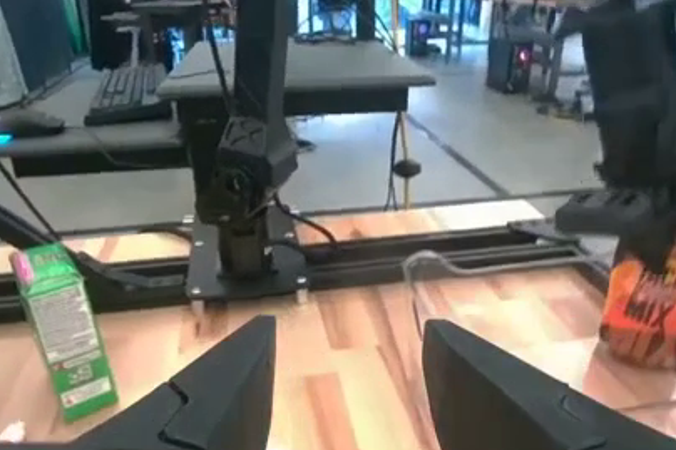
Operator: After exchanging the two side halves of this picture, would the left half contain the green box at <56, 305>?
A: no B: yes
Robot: A: no
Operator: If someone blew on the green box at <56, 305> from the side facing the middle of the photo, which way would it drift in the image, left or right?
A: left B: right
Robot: A: left
